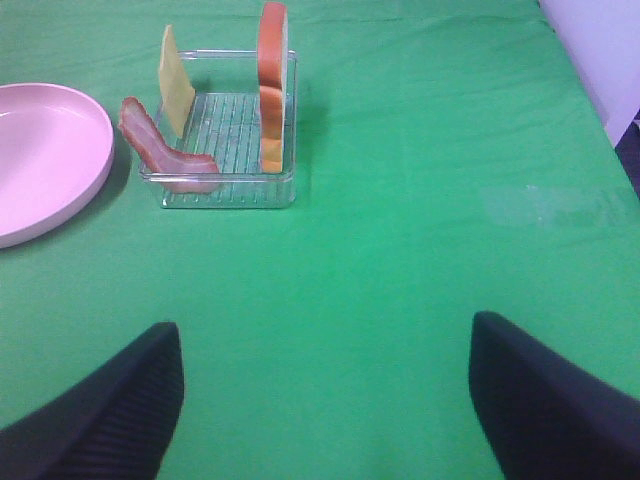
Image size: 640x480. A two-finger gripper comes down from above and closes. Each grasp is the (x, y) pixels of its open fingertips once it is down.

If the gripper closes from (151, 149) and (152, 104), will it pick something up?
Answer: No

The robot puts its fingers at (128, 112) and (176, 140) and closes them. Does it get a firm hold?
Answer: Yes

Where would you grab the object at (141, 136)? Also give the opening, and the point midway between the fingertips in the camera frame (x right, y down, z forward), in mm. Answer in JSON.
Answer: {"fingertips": [[216, 206], [223, 152]], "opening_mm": 71, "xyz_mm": [-95, -42, 474]}

